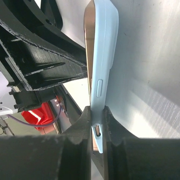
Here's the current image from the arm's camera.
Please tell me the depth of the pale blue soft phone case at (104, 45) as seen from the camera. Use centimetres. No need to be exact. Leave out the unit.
10
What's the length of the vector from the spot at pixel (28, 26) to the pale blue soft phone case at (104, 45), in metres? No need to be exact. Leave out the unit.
0.10
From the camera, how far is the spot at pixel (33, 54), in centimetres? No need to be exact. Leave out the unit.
17
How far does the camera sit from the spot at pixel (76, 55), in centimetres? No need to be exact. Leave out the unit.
17
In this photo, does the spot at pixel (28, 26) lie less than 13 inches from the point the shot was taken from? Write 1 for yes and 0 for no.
1
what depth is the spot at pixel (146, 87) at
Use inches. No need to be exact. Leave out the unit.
5
